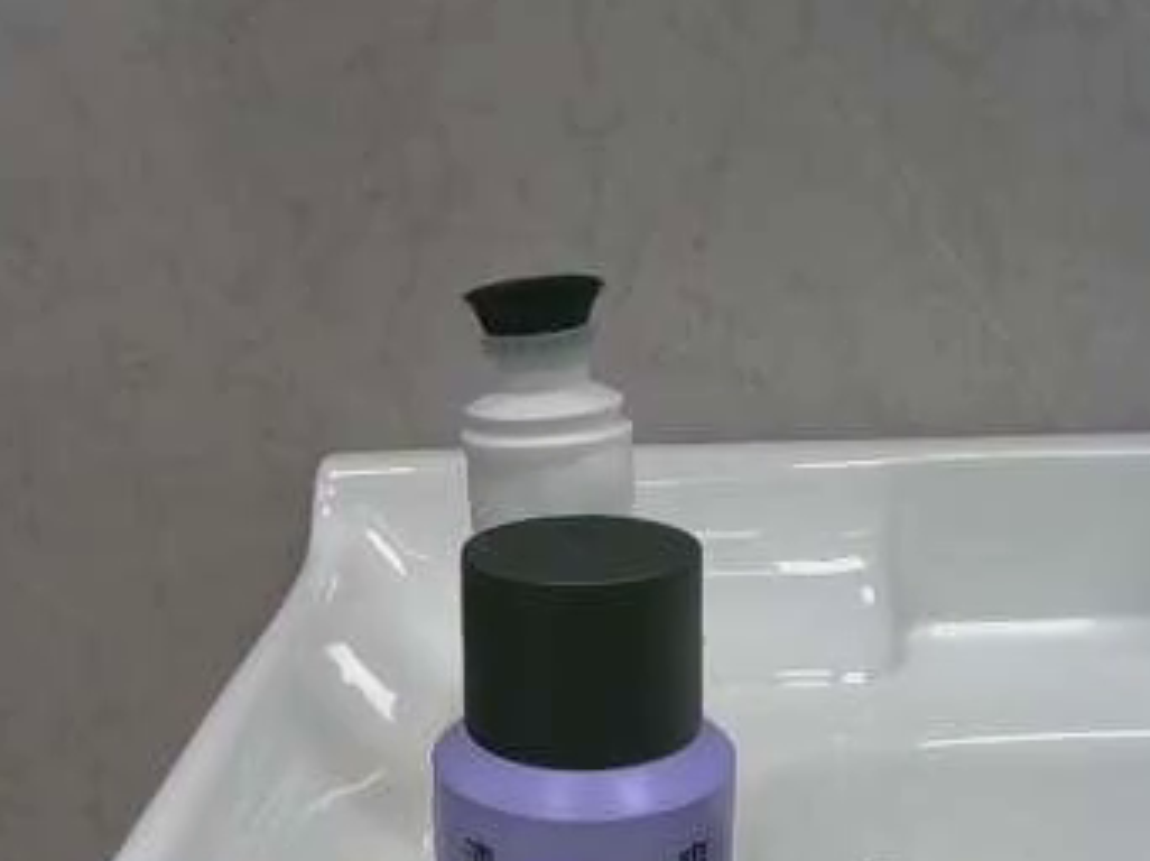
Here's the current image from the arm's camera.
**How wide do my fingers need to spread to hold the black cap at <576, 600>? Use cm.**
3.3 cm

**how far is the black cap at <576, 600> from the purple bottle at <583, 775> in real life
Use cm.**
2.5 cm

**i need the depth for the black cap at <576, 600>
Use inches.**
6.9 in

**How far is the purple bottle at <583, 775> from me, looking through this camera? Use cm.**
18.3 cm

